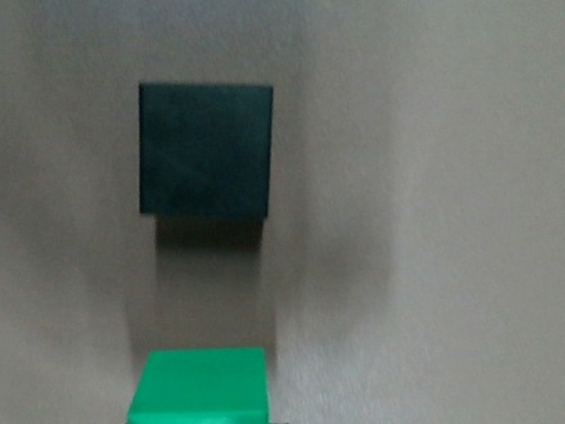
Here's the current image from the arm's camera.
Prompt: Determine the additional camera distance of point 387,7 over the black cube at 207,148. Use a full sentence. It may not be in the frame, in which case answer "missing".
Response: With the black cube at 207,148 set to zero depth, point 387,7 sits at 1.4 inches.

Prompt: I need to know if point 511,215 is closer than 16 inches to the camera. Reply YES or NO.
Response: YES.

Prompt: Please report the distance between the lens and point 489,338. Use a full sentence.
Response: The estimated depth of point 489,338 from the camera is 7.3 inches.

